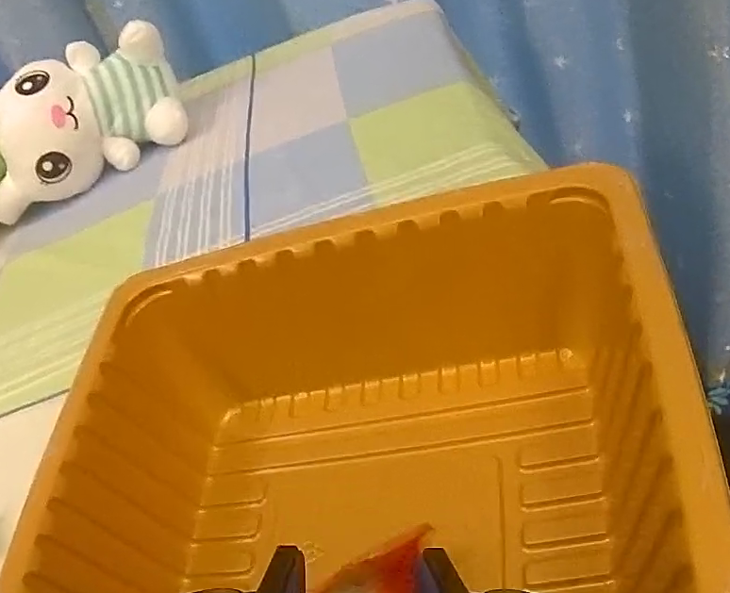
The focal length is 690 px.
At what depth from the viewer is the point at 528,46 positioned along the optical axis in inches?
31.46

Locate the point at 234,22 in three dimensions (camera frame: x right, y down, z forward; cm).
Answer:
(-14.3, -31.0, 74.2)

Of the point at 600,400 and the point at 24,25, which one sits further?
the point at 24,25

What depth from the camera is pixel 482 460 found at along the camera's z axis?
0.811 ft

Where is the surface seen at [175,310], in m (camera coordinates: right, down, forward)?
(-0.079, 0.005, 0.290)

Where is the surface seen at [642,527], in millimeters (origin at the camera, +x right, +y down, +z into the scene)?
(75, 60, 172)

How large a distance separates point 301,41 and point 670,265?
2.086 feet

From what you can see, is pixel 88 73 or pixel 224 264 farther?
pixel 88 73

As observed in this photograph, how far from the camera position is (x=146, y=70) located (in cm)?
55.1

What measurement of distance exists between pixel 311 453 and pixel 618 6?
716 mm

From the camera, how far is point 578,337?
0.26 meters

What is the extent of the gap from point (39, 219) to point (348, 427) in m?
0.41

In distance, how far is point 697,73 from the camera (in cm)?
73.1

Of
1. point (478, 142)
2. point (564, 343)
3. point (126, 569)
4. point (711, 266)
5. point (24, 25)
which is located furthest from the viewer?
point (711, 266)

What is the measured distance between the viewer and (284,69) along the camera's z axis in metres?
0.60

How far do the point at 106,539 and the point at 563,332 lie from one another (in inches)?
7.36

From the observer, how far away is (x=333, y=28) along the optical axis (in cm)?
64.5

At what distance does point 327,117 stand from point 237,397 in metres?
0.26

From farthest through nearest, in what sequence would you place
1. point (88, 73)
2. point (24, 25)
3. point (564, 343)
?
1. point (24, 25)
2. point (88, 73)
3. point (564, 343)

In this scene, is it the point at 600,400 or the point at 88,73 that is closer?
the point at 600,400

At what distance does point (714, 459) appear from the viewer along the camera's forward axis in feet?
0.48

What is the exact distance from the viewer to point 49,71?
1.715 feet

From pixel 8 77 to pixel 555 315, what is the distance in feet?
2.15
